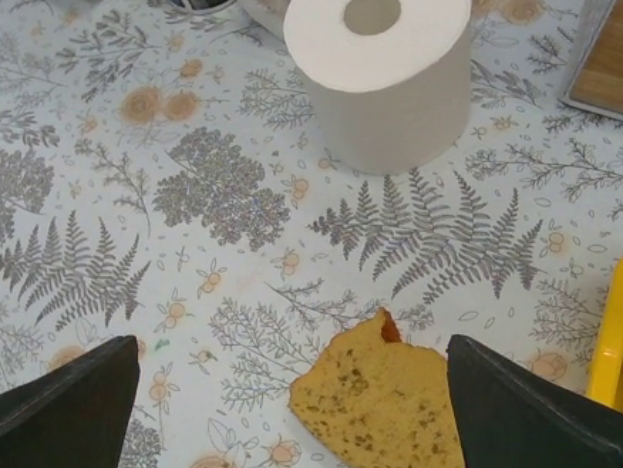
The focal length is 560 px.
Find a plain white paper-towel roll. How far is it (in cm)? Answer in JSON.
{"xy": [376, 29], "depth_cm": 34.6}
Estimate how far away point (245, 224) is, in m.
0.426
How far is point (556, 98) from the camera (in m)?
0.390
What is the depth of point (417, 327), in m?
0.365
